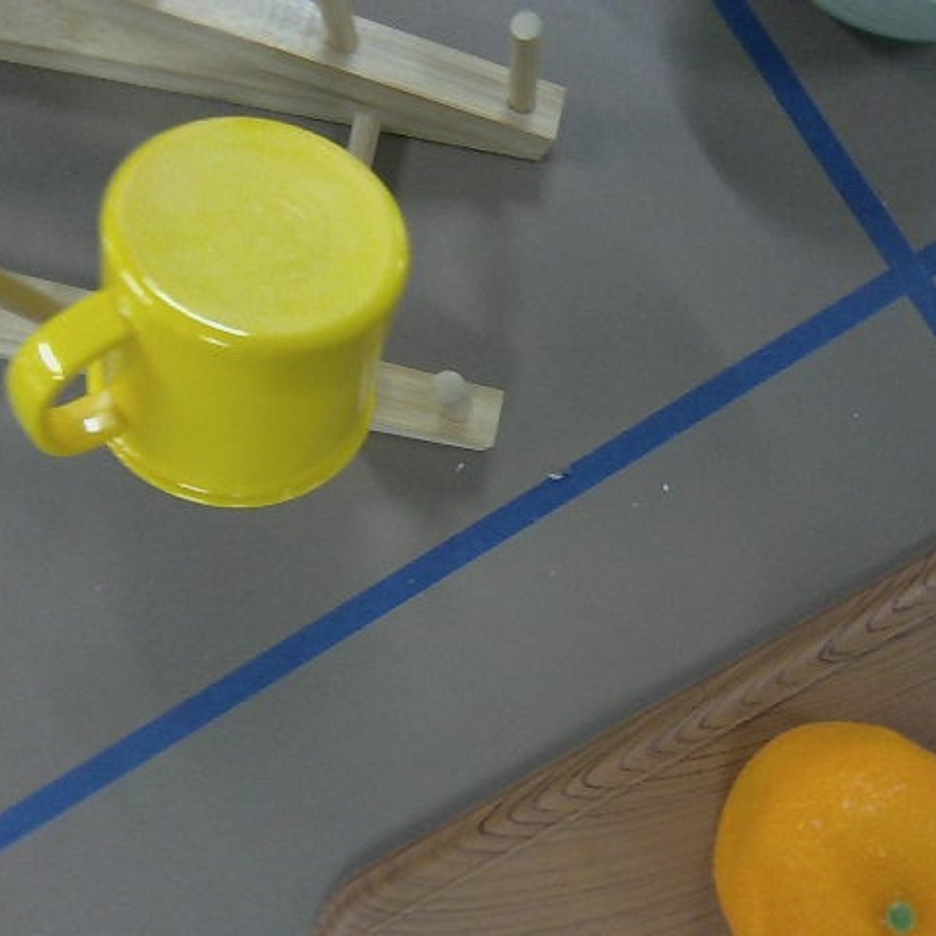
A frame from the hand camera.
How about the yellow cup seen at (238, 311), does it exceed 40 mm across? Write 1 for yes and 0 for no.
1
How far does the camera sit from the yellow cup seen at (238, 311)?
That's 18.7 cm.
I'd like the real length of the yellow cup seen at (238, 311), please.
around 9.6 cm
